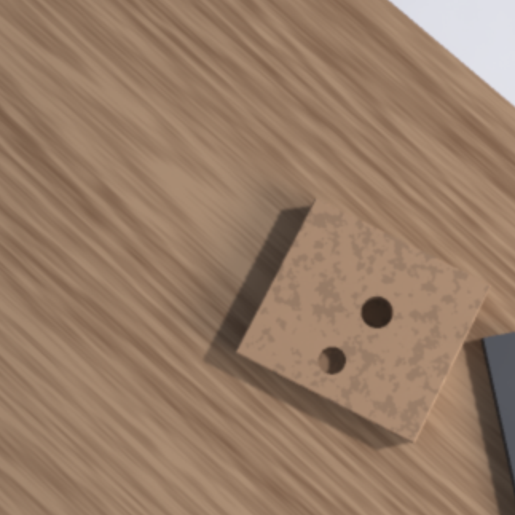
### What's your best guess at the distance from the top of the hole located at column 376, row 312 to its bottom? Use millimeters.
approximately 10 millimeters

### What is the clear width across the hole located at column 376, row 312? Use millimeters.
approximately 11 millimeters

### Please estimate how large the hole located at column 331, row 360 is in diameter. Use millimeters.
approximately 9 millimeters

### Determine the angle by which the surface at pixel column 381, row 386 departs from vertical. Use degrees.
approximately 90°

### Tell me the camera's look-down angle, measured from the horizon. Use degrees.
approximately 80°

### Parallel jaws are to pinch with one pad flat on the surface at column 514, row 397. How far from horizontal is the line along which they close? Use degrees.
approximately 90°

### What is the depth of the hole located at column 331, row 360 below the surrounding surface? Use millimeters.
approximately 5 millimeters

